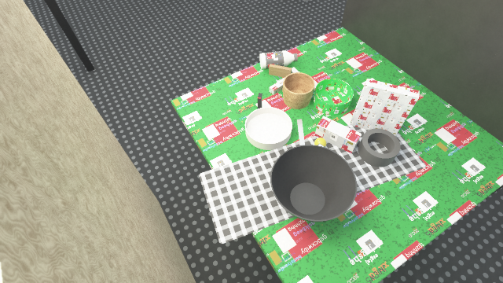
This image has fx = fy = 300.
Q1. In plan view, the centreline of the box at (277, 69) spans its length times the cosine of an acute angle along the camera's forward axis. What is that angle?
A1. 71°

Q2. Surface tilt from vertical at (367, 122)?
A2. 0°

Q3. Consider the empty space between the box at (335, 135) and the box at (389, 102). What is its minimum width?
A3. 5.8 cm

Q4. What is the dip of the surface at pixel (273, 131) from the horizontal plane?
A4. 0°

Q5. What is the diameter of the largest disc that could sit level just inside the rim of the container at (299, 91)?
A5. 9.6 cm

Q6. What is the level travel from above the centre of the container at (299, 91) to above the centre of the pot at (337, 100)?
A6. 12.0 cm

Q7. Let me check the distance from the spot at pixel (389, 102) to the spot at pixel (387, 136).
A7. 10.7 cm

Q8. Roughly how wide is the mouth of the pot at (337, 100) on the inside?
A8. 12.2 cm

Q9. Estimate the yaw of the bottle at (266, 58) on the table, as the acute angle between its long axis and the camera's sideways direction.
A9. 8°

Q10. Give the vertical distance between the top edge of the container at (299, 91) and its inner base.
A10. 7.2 cm

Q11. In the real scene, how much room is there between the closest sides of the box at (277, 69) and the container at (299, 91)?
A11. 5.5 cm

